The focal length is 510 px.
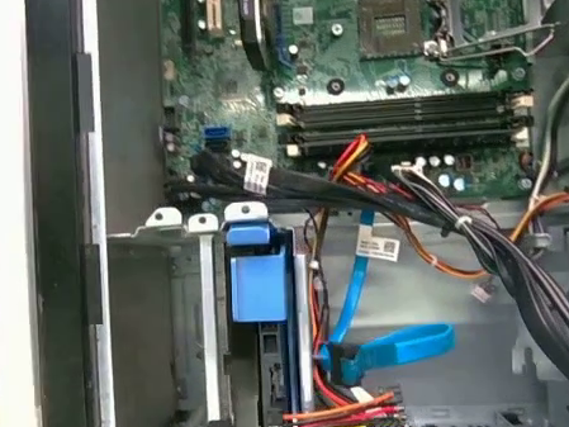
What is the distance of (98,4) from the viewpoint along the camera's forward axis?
0.206 m

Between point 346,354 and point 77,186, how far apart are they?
0.119 metres

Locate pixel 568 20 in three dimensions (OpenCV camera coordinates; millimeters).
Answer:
(162, -109, 297)

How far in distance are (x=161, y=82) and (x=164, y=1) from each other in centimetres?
6.0

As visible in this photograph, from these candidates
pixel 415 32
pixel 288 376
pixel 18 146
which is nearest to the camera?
pixel 288 376

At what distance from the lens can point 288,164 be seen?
0.343 metres

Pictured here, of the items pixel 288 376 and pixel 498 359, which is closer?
pixel 288 376

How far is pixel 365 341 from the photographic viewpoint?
1.134 feet

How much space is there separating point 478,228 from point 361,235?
64 millimetres

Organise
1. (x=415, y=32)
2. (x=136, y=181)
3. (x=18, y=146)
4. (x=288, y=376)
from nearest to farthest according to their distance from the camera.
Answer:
1. (x=288, y=376)
2. (x=136, y=181)
3. (x=415, y=32)
4. (x=18, y=146)

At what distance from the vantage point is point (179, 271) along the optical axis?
1.167ft

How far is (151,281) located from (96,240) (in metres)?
0.124

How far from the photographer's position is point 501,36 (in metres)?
0.321

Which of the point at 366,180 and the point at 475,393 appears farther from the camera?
the point at 475,393

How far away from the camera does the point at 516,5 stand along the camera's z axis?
1.109 feet

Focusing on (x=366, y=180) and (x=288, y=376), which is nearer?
(x=288, y=376)

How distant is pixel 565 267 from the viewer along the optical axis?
27.8 cm

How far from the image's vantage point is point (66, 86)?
0.195 meters

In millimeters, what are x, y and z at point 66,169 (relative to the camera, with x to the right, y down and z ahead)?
(-84, -17, 192)

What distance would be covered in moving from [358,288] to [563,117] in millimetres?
180

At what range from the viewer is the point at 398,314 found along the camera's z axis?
0.346m

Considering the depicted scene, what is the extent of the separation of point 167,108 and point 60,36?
14.7 centimetres

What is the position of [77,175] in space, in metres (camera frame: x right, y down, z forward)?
(-0.080, -0.015, 0.194)
